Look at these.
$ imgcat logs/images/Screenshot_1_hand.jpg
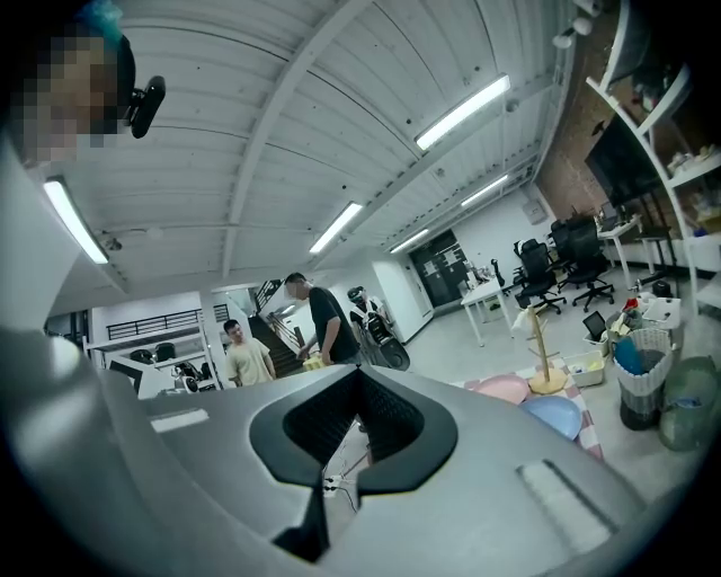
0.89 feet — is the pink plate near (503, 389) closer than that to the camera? No
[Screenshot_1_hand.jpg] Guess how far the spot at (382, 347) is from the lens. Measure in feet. It's roughly 6.8 feet from the lens.
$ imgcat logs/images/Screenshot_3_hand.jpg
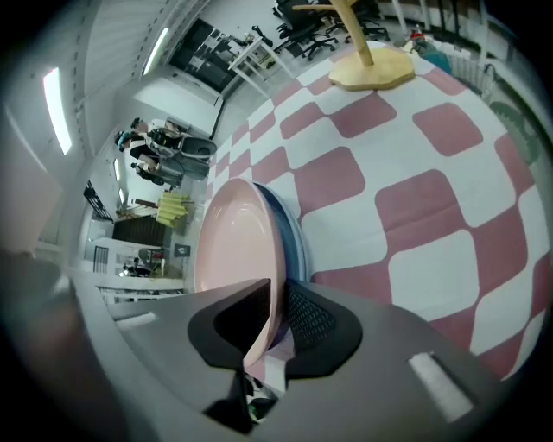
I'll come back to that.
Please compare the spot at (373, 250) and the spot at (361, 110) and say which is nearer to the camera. Closer: the spot at (373, 250)
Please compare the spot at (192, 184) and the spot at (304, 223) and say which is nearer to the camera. The spot at (304, 223) is in front.
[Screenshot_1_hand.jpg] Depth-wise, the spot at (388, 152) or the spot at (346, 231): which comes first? The spot at (388, 152), I think.
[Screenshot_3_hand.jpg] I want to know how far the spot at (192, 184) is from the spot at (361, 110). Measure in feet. I get 12.4 feet.
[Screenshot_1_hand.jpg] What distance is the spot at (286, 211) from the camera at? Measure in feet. The camera is 7.2 feet from the spot at (286, 211).
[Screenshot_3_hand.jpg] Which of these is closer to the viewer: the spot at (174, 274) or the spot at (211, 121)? The spot at (174, 274) is nearer the lens.
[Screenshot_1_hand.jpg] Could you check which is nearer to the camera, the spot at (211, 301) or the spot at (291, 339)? The nearer one is the spot at (211, 301).
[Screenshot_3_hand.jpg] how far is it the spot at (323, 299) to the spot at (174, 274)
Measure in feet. About 11.4 feet.
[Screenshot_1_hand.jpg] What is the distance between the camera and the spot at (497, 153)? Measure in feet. 7.5 feet or so.
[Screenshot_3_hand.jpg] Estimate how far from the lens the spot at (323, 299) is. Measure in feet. That's 0.2 feet.
